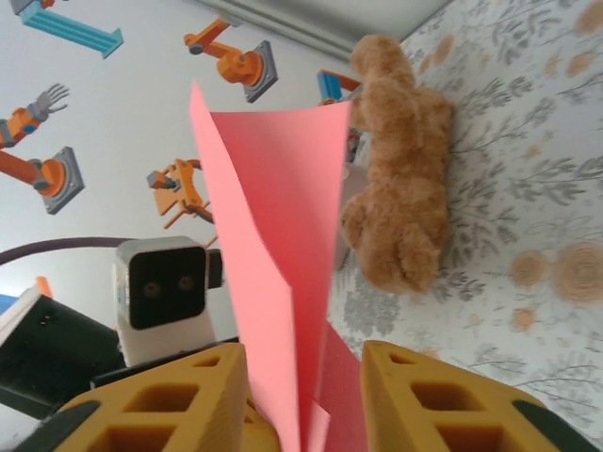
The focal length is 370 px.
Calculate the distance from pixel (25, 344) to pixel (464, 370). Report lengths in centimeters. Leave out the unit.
23.5
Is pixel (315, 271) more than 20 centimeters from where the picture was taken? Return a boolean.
False
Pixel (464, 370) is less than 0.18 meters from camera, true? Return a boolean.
True
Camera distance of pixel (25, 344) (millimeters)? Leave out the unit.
208
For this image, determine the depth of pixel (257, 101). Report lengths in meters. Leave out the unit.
0.735
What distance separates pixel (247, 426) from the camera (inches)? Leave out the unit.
5.5
